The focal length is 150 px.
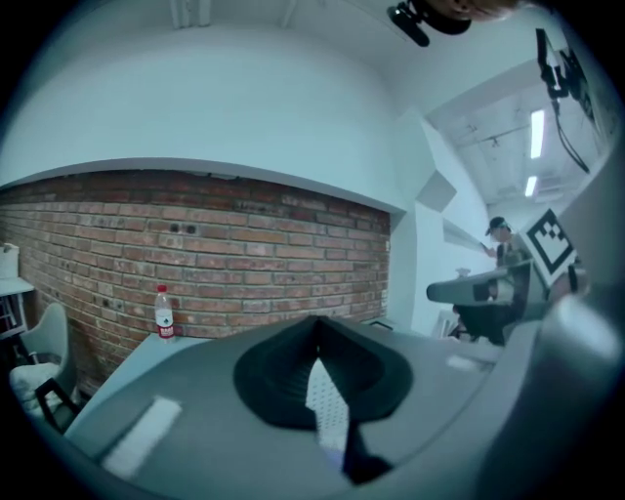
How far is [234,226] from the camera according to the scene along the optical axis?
54.8cm

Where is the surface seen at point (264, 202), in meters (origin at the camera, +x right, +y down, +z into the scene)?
(-0.214, -0.184, 0.600)

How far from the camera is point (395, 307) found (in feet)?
2.69

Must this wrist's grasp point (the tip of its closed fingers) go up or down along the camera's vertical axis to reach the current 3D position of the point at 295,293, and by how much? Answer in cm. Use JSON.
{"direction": "down", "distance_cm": 16.2}

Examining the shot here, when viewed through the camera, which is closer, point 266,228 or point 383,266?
point 266,228

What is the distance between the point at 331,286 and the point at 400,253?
48.7cm

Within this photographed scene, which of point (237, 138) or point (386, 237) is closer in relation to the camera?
point (237, 138)

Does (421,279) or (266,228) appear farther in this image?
(421,279)

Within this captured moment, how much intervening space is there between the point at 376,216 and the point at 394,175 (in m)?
0.27

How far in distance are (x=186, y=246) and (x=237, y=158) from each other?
0.38 meters

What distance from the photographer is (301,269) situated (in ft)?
2.15

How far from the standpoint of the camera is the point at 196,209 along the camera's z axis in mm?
486

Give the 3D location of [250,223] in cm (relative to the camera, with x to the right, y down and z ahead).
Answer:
(-26.1, -9.3, 57.5)

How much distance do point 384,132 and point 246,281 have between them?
1179 mm

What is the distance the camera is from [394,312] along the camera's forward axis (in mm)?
815

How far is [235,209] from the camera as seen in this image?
0.55m

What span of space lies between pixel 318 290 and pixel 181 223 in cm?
66.2

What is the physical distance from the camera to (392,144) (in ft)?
2.62

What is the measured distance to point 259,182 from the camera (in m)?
0.59

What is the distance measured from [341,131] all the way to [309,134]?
0.20 m

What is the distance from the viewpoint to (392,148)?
790 millimetres

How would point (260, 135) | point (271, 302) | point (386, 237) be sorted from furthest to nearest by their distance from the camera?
point (386, 237) > point (271, 302) > point (260, 135)

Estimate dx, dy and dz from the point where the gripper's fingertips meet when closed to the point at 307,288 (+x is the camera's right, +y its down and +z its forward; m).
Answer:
(-0.040, 0.145, 0.553)

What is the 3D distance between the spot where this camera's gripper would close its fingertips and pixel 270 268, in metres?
0.53

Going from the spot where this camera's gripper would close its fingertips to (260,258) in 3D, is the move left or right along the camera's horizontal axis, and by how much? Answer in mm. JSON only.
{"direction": "left", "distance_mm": 230}

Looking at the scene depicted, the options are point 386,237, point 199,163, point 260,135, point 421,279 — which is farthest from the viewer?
point 386,237

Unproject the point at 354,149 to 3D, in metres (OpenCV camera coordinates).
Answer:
(0.198, -0.477, 0.645)
